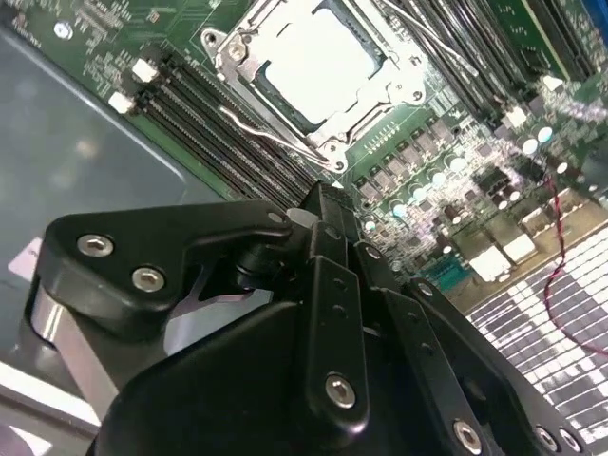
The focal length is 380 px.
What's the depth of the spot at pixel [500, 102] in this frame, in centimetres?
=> approx. 19.7 centimeters
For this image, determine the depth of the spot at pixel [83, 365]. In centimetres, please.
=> approx. 6.8 centimeters
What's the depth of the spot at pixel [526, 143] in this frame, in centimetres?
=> approx. 21.0 centimeters
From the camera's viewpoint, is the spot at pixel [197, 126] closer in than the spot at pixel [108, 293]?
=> no
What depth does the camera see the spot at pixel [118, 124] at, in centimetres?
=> approx. 19.8 centimeters
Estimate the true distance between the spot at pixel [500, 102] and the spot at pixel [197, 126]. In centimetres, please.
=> approx. 16.2 centimeters
